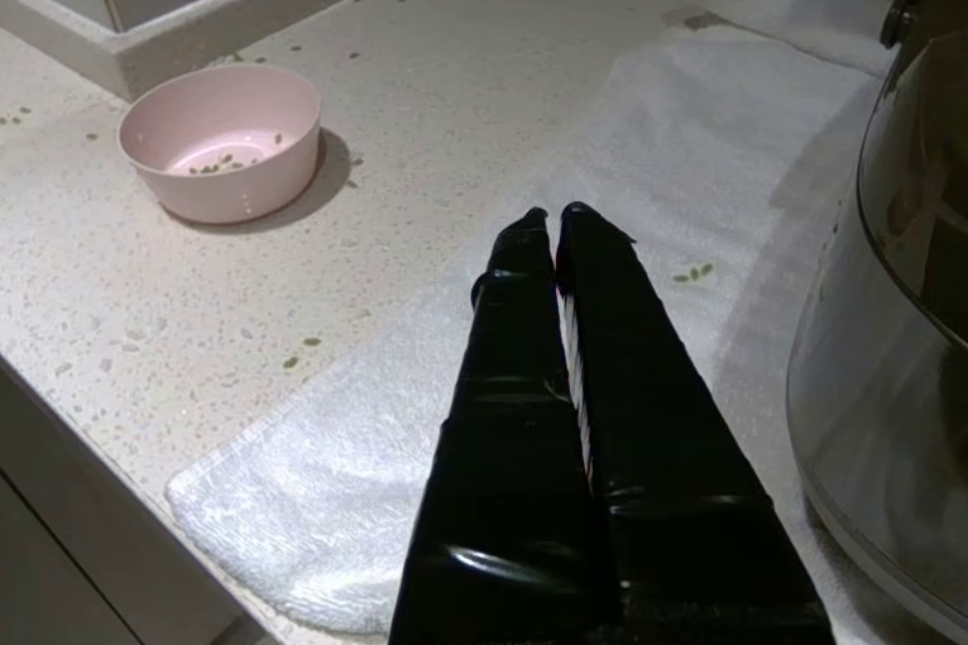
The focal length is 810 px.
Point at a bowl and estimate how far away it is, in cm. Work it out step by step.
Position in the image: (223, 127)
Opposite edges: (120, 144), (317, 144)
Size in pixels = 317 - 120 = 197 px
Physical size ≈ 12.1 cm
Depth = focal length × physical size / size in pixels = 810 × 12.1 / 197 = 49.8 cm
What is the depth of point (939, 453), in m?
0.217
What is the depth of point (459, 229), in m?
0.472
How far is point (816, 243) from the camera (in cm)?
44.1
